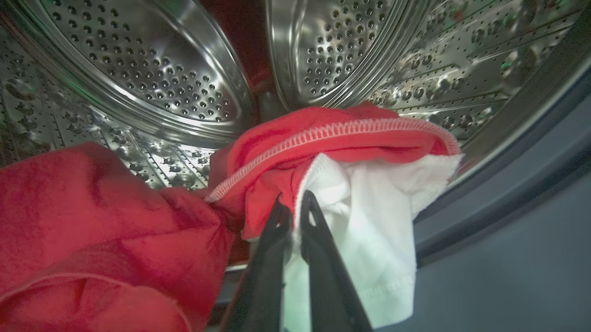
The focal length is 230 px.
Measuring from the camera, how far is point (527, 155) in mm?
204

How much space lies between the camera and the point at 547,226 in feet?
0.622

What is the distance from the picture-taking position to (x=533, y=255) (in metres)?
0.195

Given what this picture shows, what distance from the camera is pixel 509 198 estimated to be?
0.216 metres

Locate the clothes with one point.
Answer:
(323, 151)

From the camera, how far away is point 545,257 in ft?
0.619

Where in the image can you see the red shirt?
(92, 222)

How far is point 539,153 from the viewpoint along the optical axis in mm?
195

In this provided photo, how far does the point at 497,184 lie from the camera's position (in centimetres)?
22.2

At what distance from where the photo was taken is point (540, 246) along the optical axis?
0.631 feet

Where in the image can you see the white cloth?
(370, 222)

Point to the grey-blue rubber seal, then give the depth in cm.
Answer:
(508, 184), 21.6 cm
